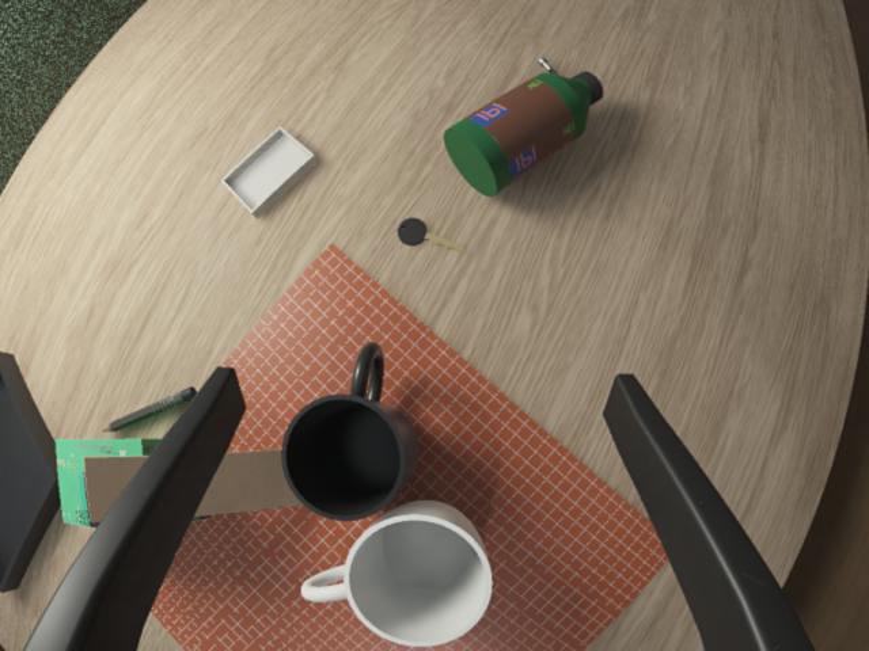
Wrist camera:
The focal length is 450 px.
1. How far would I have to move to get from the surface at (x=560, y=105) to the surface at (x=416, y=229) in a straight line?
6.0 inches
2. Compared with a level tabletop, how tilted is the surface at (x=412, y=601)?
84 degrees
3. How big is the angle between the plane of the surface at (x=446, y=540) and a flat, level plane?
0 degrees
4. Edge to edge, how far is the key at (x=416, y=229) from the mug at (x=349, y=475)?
3.7 inches
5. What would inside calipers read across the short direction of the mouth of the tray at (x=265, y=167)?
2.0 inches
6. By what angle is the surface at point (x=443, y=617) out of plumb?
2 degrees
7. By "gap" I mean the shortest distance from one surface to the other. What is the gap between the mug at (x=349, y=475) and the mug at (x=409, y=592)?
0.2 inches
